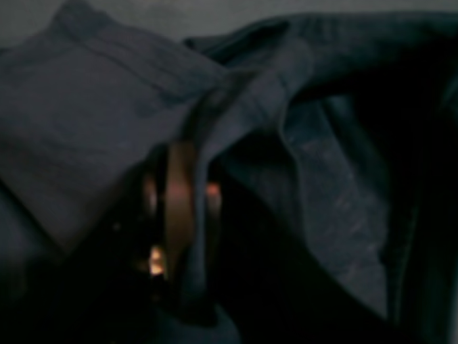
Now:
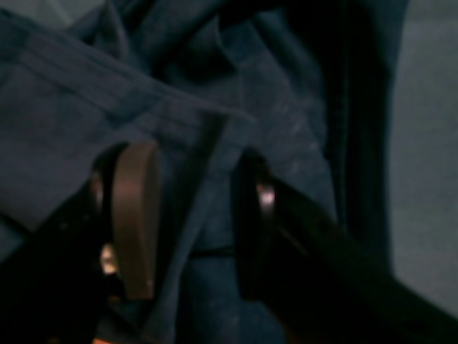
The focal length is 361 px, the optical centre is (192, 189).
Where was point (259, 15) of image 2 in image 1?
[330, 99]
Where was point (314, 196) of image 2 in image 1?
[365, 301]
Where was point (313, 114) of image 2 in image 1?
[374, 214]
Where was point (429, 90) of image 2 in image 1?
out of view
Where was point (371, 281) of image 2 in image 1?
on the gripper
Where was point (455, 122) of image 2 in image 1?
out of view
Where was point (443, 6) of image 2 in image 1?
out of view
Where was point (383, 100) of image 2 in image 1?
out of view
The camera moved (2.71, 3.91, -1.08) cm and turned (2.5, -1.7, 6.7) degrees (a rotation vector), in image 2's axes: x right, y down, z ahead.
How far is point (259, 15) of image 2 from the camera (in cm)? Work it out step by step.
Same point in image 1: (330, 99)
Lens distortion: small
Corrected for the turn = (330, 99) rotated by (-2.5, 1.7, -6.7) degrees = (330, 99)
Disparity in y = 99 - 15 = 84 px
Pixels from centre = 99 - 189 = -90 px
Depth = (focal length * move down - pixels from centre * move ahead) / disparity = (361 * 3.91 - (-90) * (-1.08)) / 84 = (1411.51 - 97.2) / 84 = 1314.31 / 84 = 15.6 cm
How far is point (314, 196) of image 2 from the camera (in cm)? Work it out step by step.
Same point in image 1: (365, 301)
Lens distortion: small
Corrected for the turn = (365, 301) rotated by (-2.5, 1.7, -6.7) degrees = (394, 298)
Disparity in y = 298 - 196 = 102 px
Pixels from centre = 298 - 189 = 109 px
Depth = (focal length * move down - pixels from centre * move ahead) / disparity = (361 * 3.91 - 109 * (-1.08)) / 102 = (1411.51 - (-117.72)) / 102 = 1529.23 / 102 = 15.0 cm
